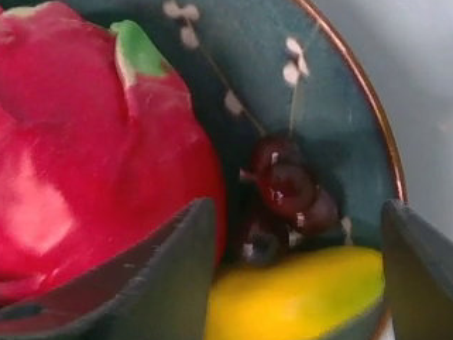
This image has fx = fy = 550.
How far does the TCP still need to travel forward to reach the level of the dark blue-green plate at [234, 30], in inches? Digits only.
3.2
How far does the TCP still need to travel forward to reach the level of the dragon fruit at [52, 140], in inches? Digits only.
0.7
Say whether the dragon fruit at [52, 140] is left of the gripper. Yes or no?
yes
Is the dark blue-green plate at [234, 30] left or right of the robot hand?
left
